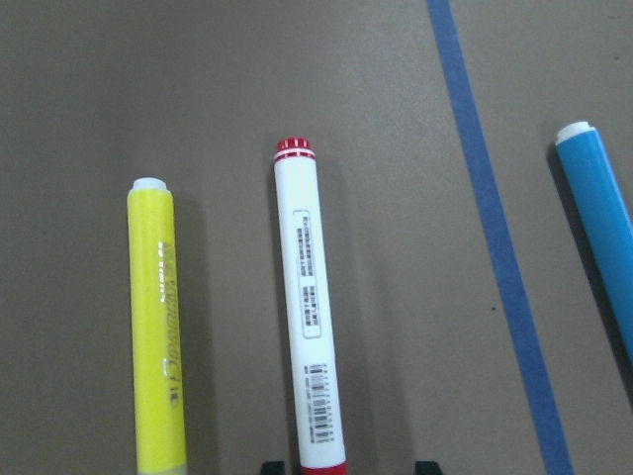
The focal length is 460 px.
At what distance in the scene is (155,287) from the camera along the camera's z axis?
15.6 centimetres

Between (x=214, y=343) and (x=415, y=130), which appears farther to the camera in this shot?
(x=415, y=130)

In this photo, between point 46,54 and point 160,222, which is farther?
point 46,54

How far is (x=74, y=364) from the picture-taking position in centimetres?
16.0

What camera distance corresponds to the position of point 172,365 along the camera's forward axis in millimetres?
153

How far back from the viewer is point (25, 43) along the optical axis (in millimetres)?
187

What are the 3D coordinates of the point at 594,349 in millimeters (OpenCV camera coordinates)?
(105, 42, 172)

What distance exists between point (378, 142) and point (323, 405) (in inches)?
4.02

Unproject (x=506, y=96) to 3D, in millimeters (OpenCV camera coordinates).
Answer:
(80, -60, 193)

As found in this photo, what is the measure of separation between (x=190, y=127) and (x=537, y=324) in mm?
154

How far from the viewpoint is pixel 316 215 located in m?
0.165

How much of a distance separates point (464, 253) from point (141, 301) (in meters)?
0.119

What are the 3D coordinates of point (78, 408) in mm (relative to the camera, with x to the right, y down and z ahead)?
(-82, 58, 157)

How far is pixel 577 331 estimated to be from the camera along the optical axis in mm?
173

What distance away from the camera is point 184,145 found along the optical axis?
0.181 metres

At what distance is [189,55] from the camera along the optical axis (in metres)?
0.189

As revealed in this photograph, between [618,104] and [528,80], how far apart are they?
0.040 meters

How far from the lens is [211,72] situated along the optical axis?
18.8cm

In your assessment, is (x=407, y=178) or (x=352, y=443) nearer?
(x=352, y=443)

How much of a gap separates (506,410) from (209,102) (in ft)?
0.535

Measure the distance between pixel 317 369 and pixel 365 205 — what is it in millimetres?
65
